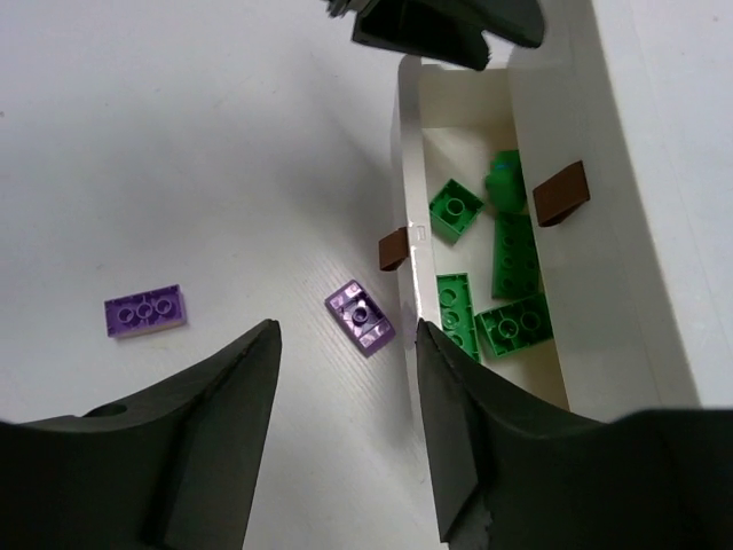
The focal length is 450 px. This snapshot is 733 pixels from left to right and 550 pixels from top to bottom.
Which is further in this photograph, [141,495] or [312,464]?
[312,464]

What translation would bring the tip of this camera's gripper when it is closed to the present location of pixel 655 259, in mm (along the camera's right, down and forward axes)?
(113, -25, 15)

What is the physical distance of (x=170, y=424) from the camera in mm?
69

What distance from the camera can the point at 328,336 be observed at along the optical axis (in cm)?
39.8

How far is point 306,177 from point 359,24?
0.21 metres

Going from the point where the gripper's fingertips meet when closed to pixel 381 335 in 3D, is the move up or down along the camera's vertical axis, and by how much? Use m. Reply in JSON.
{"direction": "down", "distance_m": 0.029}

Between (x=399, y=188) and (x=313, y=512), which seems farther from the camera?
(x=313, y=512)

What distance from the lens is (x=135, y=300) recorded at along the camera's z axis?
384 millimetres

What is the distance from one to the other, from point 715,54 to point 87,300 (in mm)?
468

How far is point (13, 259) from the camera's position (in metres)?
0.41

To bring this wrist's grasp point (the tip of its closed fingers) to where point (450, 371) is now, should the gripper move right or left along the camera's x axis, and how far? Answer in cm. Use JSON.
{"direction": "right", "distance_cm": 2.5}

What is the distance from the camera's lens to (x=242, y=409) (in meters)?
0.11

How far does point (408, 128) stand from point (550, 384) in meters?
0.19

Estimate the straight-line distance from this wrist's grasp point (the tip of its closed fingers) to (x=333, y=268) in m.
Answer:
0.27

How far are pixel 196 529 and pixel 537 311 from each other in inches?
10.46

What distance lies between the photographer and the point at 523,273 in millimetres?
319

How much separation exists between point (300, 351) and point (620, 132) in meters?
0.29

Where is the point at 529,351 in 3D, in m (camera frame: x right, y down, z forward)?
(0.108, 0.046, 0.296)

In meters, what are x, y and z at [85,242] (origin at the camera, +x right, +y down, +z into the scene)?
(-0.261, -0.037, 0.412)

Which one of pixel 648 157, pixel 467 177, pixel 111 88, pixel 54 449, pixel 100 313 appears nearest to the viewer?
pixel 54 449

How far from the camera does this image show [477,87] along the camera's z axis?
1.034 ft

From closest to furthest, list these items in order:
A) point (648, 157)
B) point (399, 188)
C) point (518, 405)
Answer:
point (518, 405) → point (648, 157) → point (399, 188)

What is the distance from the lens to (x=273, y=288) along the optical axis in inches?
16.04

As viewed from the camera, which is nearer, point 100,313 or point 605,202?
point 605,202

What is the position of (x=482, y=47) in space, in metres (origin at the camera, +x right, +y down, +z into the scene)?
(0.067, -0.135, 0.257)

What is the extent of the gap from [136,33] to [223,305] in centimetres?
31.9

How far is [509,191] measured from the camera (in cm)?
31.9
